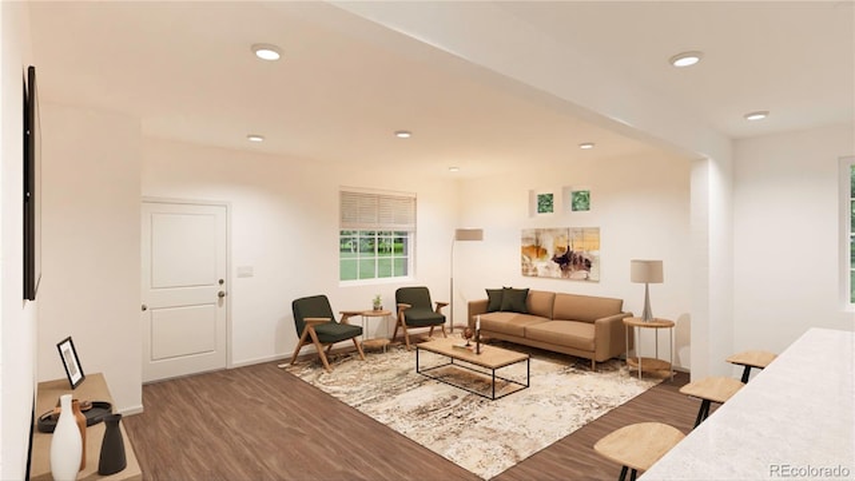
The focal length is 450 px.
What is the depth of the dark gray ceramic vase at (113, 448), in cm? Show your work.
Edge pixels: (112, 414), (111, 475)
Actual size ≈ 24.1 cm
Size in pixels = sqrt((112 - 111)^2 + (475 - 414)^2) = 61 px
Distance = focal length * actual size / size in pixels = 450 * 24.1 / 61 = 177.8 cm
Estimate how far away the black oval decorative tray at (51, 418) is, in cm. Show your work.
Edge pixels: (35, 422), (112, 408)
Actual size ≈ 39.6 cm
Size in pixels = sqrt((112 - 35)^2 + (422 - 408)^2) = 78 px
Distance = focal length * actual size / size in pixels = 450 * 39.6 / 78 = 228.5 cm
